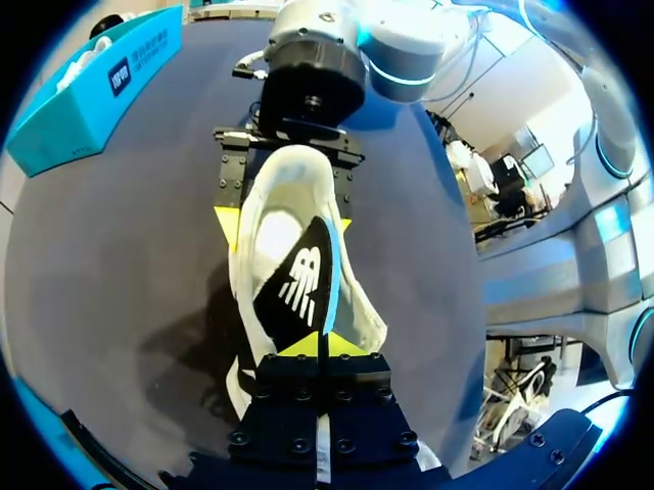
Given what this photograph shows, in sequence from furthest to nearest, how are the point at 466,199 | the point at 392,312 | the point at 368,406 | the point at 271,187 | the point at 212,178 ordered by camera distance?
the point at 466,199 → the point at 392,312 → the point at 212,178 → the point at 271,187 → the point at 368,406

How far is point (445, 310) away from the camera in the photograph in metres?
0.273

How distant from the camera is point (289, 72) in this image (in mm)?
92

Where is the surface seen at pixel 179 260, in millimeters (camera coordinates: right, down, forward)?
(-144, 11, 178)

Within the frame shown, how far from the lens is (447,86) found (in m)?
1.402

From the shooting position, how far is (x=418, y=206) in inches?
12.10

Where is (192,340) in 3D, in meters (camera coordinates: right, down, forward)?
(-0.125, 0.086, 0.164)

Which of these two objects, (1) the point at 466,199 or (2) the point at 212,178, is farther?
(1) the point at 466,199

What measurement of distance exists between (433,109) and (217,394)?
2.598 meters

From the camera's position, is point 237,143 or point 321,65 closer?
point 321,65

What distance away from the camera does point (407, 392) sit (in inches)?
8.62

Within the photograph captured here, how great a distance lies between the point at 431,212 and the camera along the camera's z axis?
0.315 m

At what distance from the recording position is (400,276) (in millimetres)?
259

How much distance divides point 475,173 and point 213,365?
7.865ft

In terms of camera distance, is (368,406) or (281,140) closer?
(368,406)

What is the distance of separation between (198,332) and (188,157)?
0.199 m

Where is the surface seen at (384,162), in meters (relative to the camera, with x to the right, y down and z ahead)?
(0.093, -0.136, 0.308)

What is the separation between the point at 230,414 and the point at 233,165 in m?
0.231

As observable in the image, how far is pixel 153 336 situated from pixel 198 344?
0.166ft

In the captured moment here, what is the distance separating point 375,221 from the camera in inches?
10.59

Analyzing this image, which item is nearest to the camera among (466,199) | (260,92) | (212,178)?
(212,178)

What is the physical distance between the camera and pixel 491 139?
1.788 m

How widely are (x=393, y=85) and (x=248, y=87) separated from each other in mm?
230
